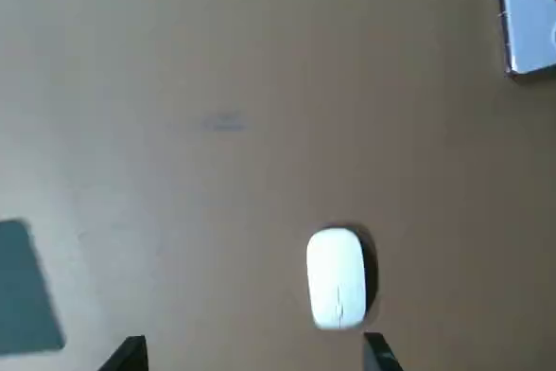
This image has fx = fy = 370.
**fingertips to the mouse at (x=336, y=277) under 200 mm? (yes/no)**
No.

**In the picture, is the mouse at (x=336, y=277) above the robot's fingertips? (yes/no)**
Yes.

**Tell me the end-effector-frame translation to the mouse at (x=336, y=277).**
68 mm right, then 43 mm down, then 223 mm forward.

